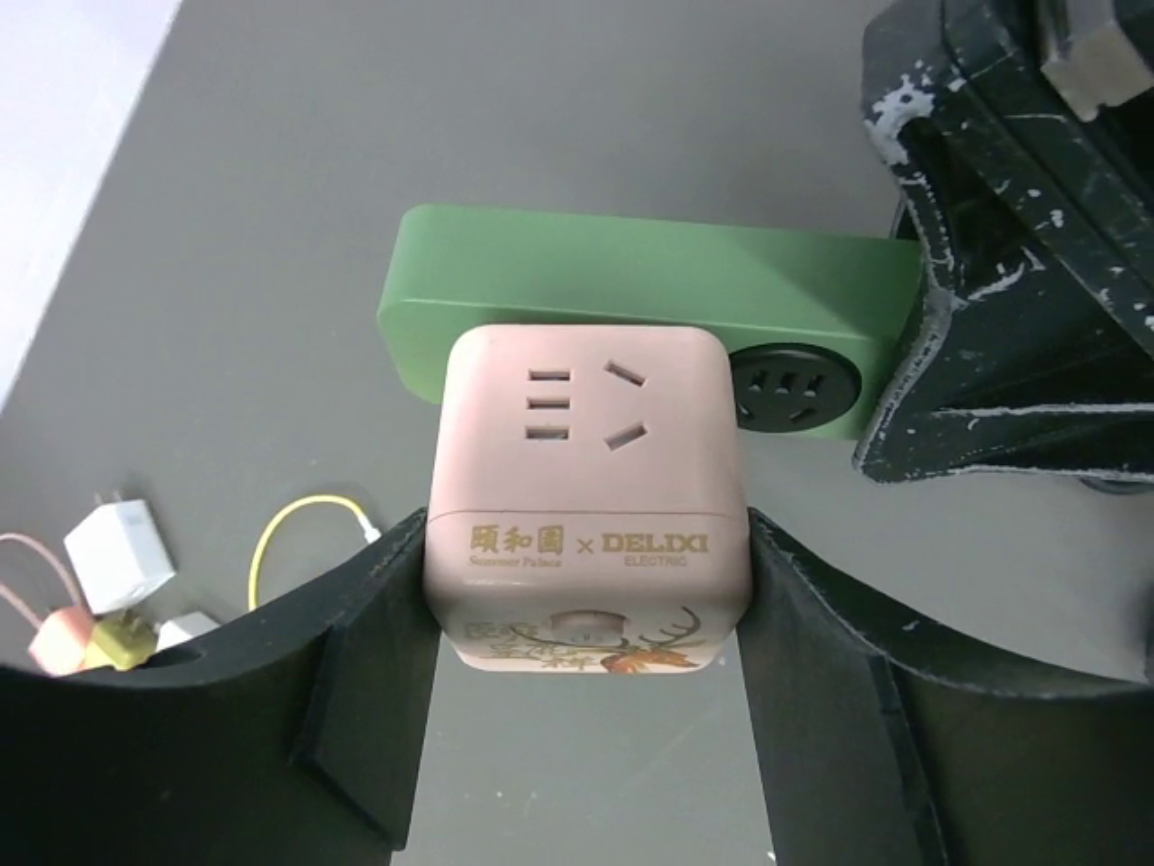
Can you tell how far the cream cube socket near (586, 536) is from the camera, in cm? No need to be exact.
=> The cream cube socket near (586, 536) sits about 11 cm away.
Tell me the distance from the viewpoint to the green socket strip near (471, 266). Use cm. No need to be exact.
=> Depth: 15 cm.
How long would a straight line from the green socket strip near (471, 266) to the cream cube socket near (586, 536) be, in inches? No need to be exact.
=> They're about 3 in apart.
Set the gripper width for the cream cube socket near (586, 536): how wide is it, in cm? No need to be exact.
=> Maybe 5 cm.
